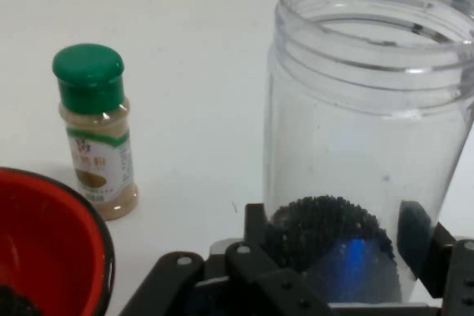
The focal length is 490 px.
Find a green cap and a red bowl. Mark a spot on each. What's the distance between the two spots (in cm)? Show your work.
Green cap: pixel (90, 80), depth ≈ 26.0 cm
Red bowl: pixel (49, 252), depth ≈ 25.7 cm
Offset across the image ≈ 9.2 cm
Depth offset = 26.0 - 25.7 = 0.3 cm
Distance = sqrt(offset across the image^2 + depth offset^2) = sqrt(9.2^2 + 0.3^2) = 9.2 cm
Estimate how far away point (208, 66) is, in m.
0.506
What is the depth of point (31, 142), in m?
0.379
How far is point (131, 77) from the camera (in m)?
0.473
